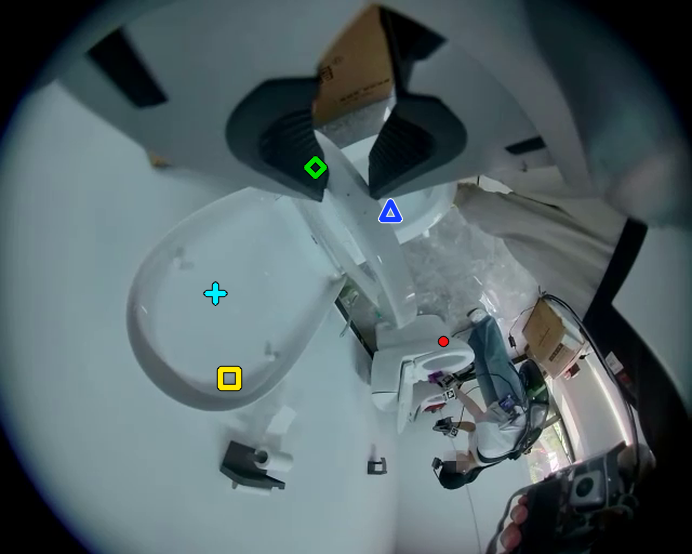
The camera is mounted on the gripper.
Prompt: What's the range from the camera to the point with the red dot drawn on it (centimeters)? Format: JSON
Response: {"value_cm": 99.3}

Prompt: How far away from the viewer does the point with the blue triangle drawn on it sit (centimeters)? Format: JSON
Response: {"value_cm": 58.3}

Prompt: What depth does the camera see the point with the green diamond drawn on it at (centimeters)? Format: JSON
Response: {"value_cm": 8.7}

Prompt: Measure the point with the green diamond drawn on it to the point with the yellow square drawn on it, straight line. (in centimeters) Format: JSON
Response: {"value_cm": 34.6}

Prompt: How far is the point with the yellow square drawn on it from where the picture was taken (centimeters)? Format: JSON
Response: {"value_cm": 23.1}

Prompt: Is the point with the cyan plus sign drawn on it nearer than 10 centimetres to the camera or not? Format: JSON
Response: {"value": false}

